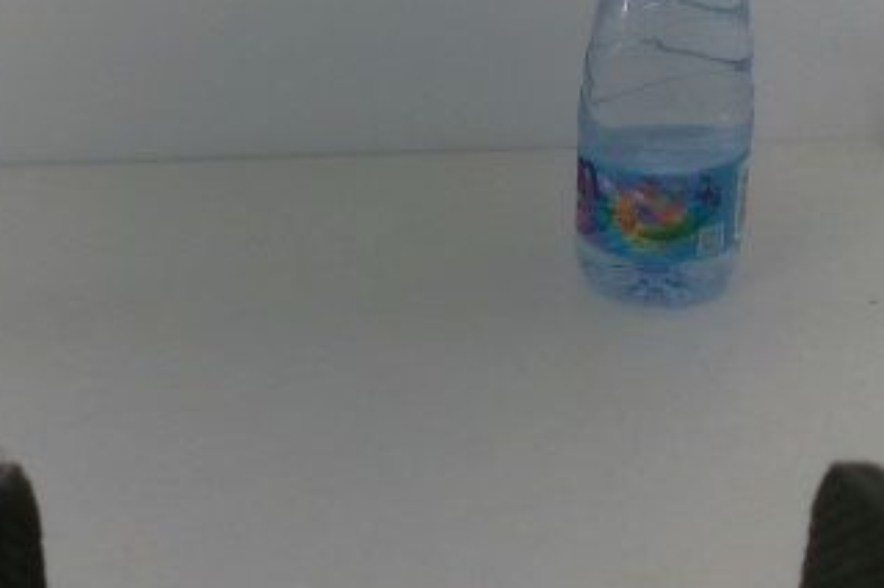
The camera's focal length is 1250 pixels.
Q1. How far is it, along the gripper's heading, from the fingertips to the bottle (centimetres)?
A1. 34.3

Q2. can u tell if the bottle is left or right of gripper
A2. right

